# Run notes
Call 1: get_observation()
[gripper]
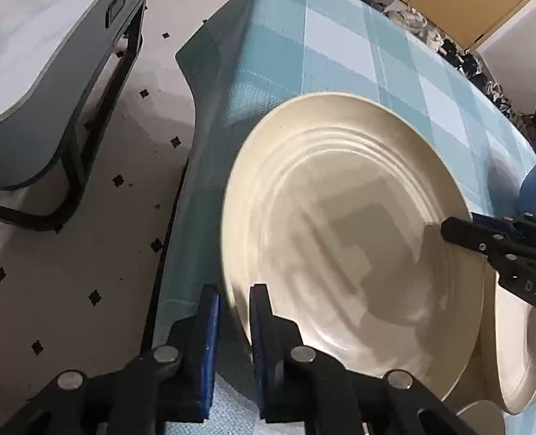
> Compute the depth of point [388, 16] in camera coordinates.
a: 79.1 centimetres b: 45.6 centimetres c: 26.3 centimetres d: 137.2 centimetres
d
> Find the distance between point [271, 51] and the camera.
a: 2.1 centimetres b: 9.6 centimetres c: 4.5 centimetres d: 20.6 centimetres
d
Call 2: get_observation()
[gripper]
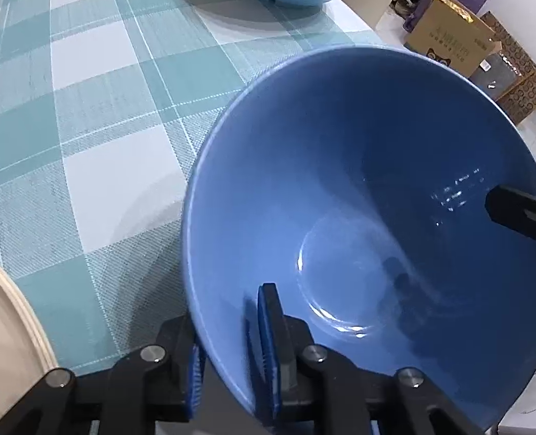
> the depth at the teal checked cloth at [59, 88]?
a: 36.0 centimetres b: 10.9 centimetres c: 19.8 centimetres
c
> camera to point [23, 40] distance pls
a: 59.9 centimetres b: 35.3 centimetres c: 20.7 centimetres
c
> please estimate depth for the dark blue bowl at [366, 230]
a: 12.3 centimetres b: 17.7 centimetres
b
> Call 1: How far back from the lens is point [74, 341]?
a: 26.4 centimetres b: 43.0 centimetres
b
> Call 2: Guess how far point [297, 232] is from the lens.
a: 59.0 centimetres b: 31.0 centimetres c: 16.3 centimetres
c
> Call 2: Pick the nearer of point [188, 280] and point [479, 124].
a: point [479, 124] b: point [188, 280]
b
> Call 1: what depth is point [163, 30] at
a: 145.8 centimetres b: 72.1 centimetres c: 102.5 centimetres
b
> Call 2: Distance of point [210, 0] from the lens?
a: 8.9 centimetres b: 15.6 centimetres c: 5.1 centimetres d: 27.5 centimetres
d
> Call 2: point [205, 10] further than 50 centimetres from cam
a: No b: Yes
a
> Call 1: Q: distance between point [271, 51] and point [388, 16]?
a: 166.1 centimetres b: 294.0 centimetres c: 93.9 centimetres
a
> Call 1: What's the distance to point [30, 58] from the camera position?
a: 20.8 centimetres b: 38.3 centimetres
a
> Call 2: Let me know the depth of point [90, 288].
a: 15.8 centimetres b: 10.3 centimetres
a
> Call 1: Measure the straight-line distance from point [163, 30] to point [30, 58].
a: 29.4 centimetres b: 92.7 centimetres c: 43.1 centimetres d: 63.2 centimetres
d
